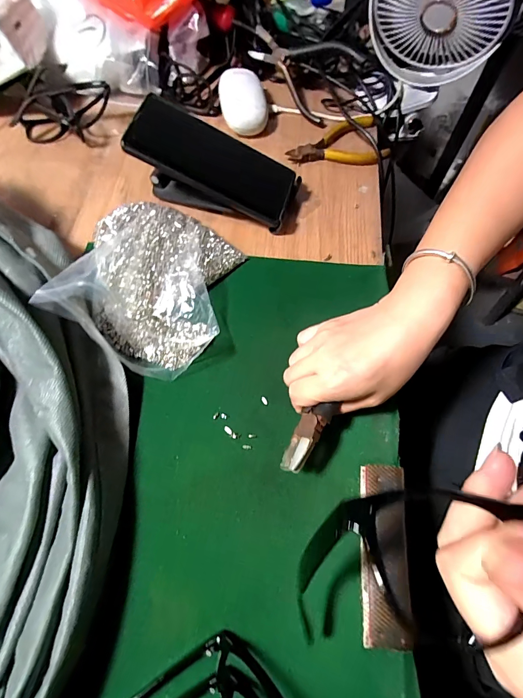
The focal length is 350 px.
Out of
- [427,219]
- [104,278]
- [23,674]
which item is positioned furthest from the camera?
[427,219]

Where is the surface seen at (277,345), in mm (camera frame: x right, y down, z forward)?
(15, -3, 326)

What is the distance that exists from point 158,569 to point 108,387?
14.5 centimetres

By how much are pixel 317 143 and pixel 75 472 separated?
0.42 meters

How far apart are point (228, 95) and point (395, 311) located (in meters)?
0.37

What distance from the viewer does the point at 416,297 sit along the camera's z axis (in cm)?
24.5

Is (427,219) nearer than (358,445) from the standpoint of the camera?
No

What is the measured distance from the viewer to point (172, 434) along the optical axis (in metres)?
0.29

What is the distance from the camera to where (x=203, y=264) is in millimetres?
342

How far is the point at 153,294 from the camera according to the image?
12.92 inches

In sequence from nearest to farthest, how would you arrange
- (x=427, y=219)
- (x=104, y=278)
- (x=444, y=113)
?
1. (x=104, y=278)
2. (x=427, y=219)
3. (x=444, y=113)

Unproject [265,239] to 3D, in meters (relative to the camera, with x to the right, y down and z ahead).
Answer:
(0.005, -0.117, 0.383)

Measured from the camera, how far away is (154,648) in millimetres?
232

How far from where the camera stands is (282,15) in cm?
48.7

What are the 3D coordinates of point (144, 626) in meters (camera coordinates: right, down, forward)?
(-0.081, 0.194, 0.238)

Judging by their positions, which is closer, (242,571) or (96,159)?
(242,571)

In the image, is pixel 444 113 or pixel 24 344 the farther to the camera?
pixel 444 113

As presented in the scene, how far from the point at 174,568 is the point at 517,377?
0.34 meters

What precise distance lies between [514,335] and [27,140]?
55.88 inches

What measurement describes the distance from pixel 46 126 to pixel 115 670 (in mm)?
565

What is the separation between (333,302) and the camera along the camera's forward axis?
34.1cm

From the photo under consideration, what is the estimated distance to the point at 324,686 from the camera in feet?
0.72

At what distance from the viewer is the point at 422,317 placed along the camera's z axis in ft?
0.78
